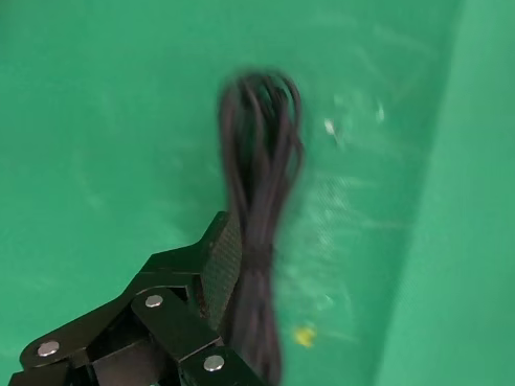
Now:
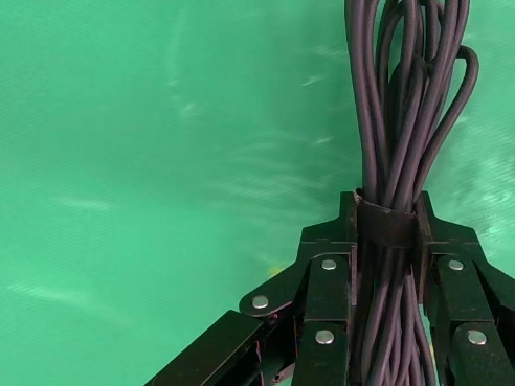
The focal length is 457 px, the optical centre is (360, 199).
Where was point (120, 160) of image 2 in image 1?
[51, 240]
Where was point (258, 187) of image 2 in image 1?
[152, 240]
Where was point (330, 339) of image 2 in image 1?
on the gripper
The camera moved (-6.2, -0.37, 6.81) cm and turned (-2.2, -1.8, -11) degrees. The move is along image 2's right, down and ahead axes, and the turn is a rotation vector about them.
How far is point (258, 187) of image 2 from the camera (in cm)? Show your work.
Same point in image 1: (152, 240)
Lens distortion: small
Corrected for the turn = (152, 240) rotated by (2.2, 1.8, 11) degrees = (167, 184)
Parallax in x = 167 − 258 = -91 px
Pixels from centre = 167 − 360 = -193 px
Depth = (focal length × move right − pixels from centre × move ahead) ÷ parallax = (457 × (-6.2) − (-193) × 6.81) ÷ (-91) = (-2833.4 − (-1314.33)) ÷ (-91) = -1519.07 ÷ (-91) = 16.7 cm
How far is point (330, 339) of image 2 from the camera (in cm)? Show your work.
Same point in image 1: it moves with the camera, so can't triangulate
Depth by eye ≈ 9.4 cm
